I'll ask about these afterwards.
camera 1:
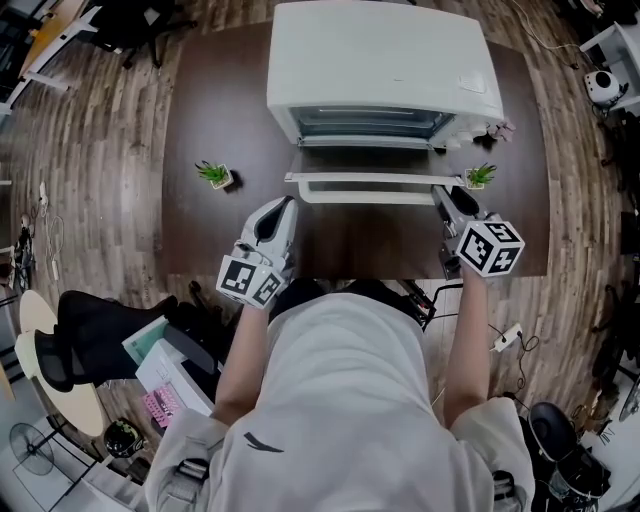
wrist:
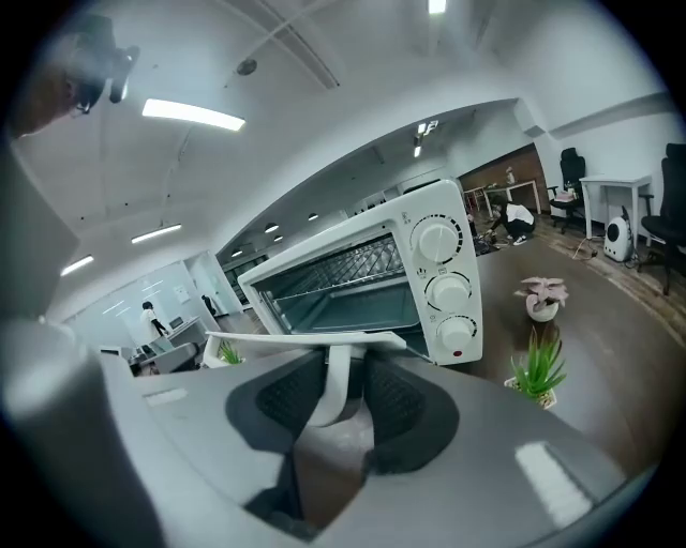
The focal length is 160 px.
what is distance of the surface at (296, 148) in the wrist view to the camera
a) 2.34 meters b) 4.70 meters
a
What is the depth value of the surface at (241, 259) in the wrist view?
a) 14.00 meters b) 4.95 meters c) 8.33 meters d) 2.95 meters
b
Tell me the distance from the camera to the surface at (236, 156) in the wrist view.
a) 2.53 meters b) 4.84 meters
a
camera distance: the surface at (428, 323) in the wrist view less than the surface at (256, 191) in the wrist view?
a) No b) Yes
b
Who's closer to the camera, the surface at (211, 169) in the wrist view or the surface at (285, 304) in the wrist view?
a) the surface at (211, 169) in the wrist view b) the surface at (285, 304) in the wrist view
b
